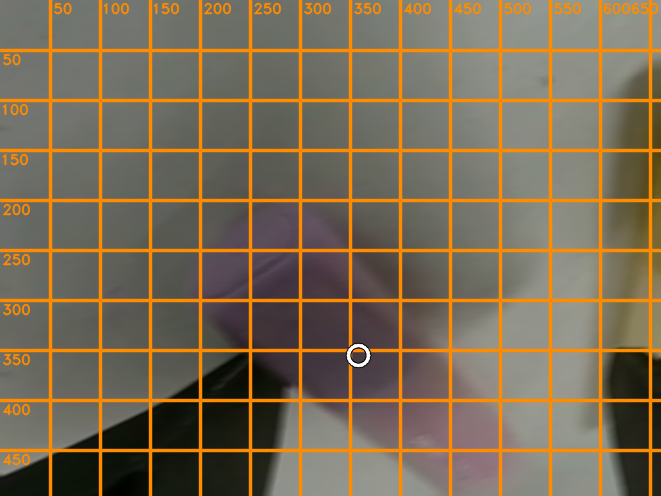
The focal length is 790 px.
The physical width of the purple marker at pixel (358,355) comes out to 2 cm.
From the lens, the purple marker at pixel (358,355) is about 13 cm away.
